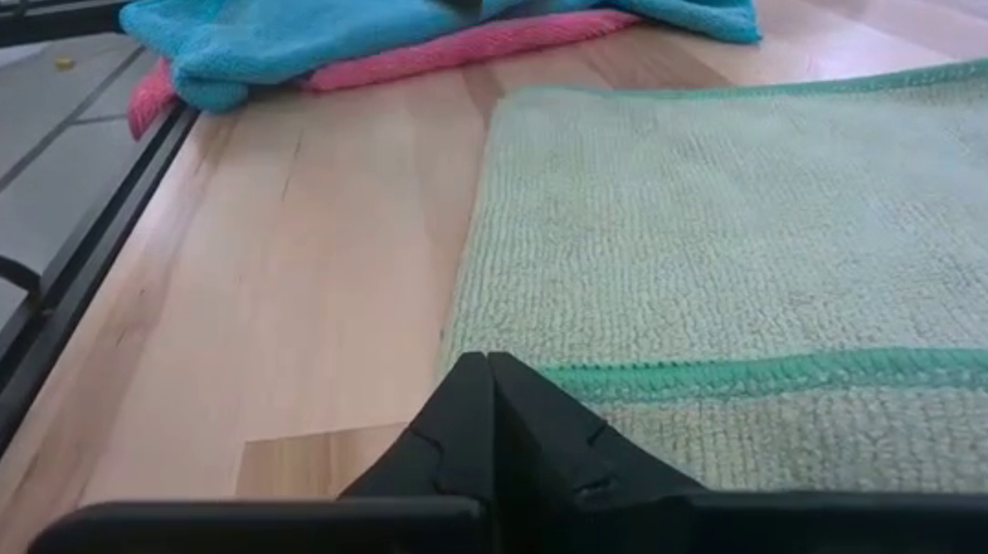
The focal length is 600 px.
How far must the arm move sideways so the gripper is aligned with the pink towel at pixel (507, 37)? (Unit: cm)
About 2.8 cm right.
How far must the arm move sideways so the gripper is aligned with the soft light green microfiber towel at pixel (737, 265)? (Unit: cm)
About 6.7 cm right.
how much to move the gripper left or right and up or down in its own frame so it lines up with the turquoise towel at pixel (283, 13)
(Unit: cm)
Move the gripper 8.4 cm left and 7.2 cm up.
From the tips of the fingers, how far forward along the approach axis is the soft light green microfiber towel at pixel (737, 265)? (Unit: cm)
About 4.5 cm, forward only.
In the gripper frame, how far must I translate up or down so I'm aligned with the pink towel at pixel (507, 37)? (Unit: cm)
For the arm to point straight at the pink towel at pixel (507, 37), its up/down shift in the gripper's frame is 6.1 cm up.
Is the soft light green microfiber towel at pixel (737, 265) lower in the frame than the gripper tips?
No.
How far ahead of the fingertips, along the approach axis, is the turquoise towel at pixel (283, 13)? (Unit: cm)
Something like 23.0 cm.
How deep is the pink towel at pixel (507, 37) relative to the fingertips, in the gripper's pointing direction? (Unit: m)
Something like 0.223 m.
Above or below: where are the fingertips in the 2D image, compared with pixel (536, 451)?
The fingertips appear above pixel (536, 451) in the 2D image.
